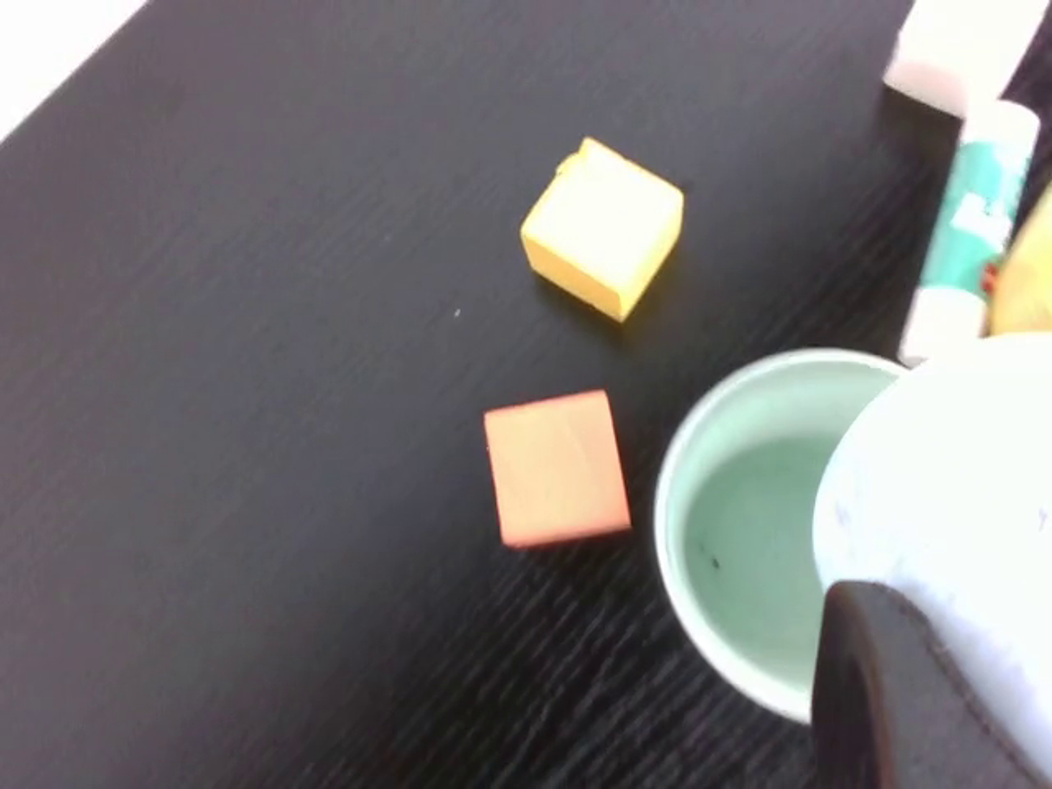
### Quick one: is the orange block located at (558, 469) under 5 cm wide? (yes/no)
yes

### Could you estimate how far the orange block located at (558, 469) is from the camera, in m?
approximately 0.291 m

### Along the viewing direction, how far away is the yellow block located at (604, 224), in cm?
approximately 31.1 cm

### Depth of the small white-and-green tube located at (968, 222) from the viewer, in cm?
approximately 30.3 cm

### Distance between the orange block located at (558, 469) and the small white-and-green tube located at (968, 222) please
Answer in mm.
approximately 145 mm

